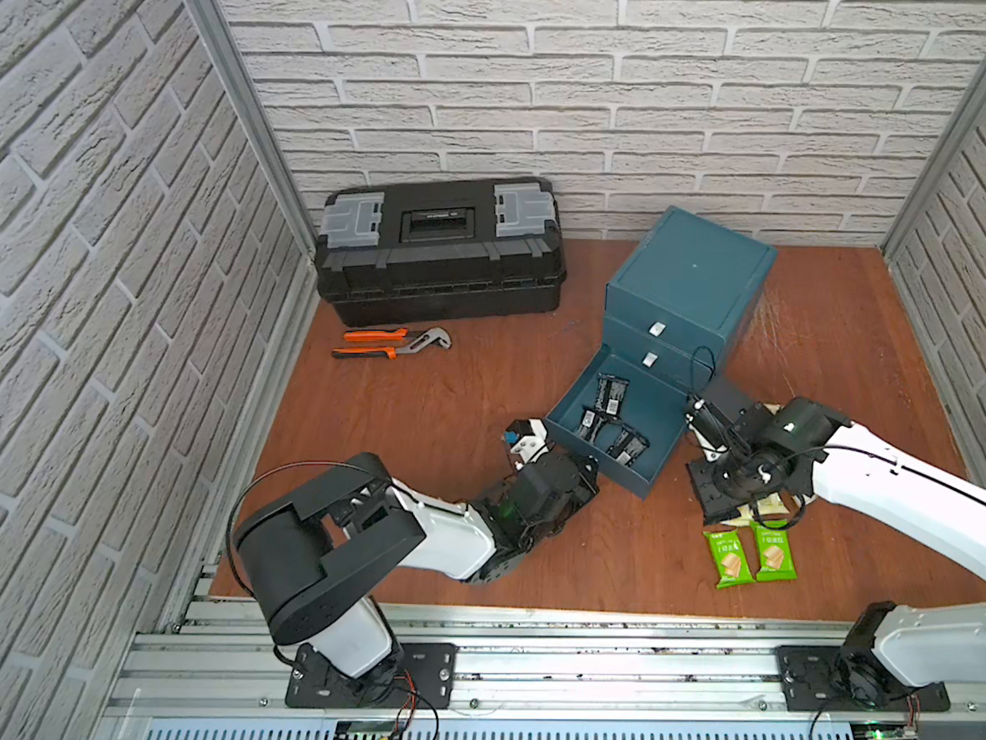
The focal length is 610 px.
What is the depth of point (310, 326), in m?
1.114
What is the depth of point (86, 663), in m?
0.701
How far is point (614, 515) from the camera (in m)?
0.891
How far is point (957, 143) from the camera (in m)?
1.041
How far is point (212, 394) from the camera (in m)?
0.941
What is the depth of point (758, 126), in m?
1.065
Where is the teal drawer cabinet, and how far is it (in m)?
(677, 307), 0.844 m
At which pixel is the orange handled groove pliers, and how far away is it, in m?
(402, 340), 1.070 m
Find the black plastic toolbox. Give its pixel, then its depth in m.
(426, 251), 0.987 m
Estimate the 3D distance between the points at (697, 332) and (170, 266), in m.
0.730
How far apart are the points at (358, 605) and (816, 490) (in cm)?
40.7
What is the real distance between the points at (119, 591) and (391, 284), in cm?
53.3
